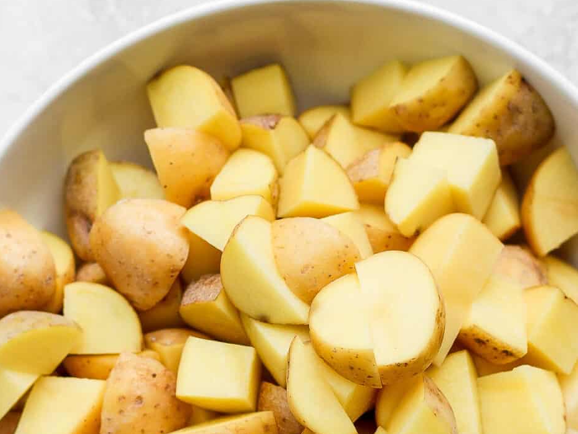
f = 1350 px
The distance between the lens and the spot at column 329, row 137 is 459mm.
From the lens, the cut potato at pixel column 457, row 267 is about 422mm away.
Looking at the spot at column 106, row 27 and the spot at column 464, row 357, the one further back is the spot at column 106, row 27.
The distance between the lens and the round potato at pixel column 141, row 248 is 437mm.
